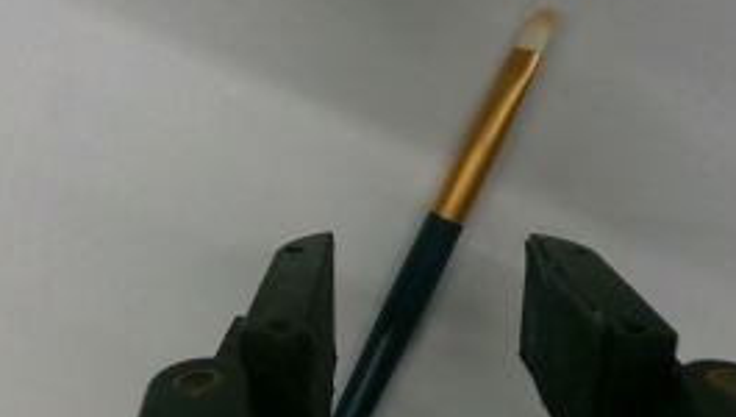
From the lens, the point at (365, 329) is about 12 cm away.
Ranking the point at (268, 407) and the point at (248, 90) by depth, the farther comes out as the point at (248, 90).
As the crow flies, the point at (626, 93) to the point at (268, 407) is 9 cm.
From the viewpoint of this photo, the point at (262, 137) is 12 cm away.
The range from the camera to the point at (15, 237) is 13 cm.
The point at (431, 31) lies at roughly 12 cm from the camera.
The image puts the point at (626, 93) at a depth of 12 cm.
